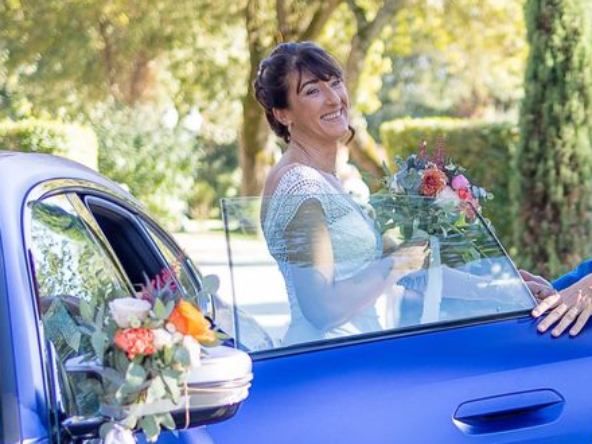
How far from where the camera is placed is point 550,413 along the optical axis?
275 centimetres

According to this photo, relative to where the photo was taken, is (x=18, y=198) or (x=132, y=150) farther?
(x=132, y=150)

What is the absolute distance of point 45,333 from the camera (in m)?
2.45

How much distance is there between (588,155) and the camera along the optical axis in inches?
500

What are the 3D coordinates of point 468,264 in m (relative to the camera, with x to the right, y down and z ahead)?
(0.44, 0.11, 3.00)

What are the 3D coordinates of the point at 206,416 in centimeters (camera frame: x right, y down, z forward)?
(-17, 37, 223)

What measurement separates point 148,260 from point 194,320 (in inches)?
48.8

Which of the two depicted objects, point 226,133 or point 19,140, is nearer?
point 19,140

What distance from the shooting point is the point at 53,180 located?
2783 mm

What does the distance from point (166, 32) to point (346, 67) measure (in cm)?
305

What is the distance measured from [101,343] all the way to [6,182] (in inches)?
16.9

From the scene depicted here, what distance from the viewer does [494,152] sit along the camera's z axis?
16194mm

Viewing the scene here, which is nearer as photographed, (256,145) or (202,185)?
(256,145)

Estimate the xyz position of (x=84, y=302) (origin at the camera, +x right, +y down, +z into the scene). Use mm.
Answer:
(-435, 165, 2430)

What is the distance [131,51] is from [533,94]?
9060 millimetres

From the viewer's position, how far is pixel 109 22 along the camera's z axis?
19663 mm

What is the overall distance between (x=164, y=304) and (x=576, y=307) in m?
1.08

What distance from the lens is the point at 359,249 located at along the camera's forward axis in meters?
2.94

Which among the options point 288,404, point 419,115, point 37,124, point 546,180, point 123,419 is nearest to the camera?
point 123,419

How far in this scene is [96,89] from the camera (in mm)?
21553

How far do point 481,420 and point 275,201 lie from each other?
0.79 meters

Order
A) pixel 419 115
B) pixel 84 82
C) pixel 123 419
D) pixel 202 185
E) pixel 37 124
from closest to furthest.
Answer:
pixel 123 419, pixel 37 124, pixel 84 82, pixel 202 185, pixel 419 115

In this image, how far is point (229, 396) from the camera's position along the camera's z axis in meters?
2.24
